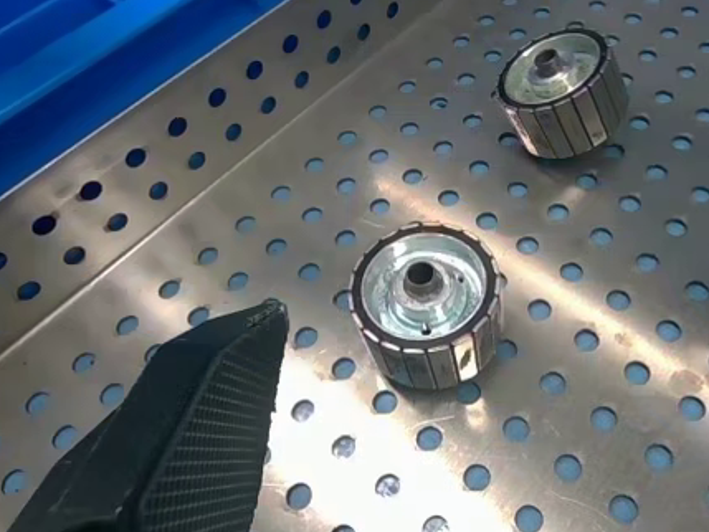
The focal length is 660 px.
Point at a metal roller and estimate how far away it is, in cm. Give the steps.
Location: (425, 288)
Opposite edges: (352, 306), (499, 306)
Span in the image = 499 - 352 = 147 px
True span ~ 3.9 cm
Depth = focal length * true span / span in the image = 660 * 3.9 / 147 = 17.5 cm
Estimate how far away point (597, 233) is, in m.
0.215
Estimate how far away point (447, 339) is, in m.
0.164
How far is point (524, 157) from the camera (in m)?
0.235
